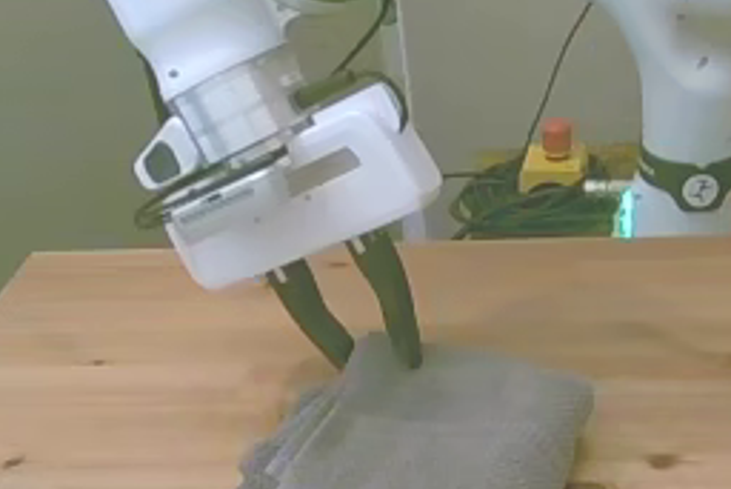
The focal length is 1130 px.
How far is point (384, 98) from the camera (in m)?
0.682
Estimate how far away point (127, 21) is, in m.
0.677
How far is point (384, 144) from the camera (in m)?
0.680
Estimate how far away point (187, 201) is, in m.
0.750
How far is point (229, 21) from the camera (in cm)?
67.8
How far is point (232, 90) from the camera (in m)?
0.679
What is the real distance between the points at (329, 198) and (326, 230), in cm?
2.3
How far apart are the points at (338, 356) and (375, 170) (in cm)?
15.3
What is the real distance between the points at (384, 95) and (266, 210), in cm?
11.7
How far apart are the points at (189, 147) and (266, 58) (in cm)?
7.5
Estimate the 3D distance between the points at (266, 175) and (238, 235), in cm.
5.2
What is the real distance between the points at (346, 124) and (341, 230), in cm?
7.2
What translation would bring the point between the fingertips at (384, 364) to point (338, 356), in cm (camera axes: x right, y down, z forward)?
-3.2, -0.6, 0.1
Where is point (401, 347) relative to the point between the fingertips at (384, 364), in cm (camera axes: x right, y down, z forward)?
1.5, -1.2, -2.7
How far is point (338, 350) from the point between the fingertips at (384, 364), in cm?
3.4
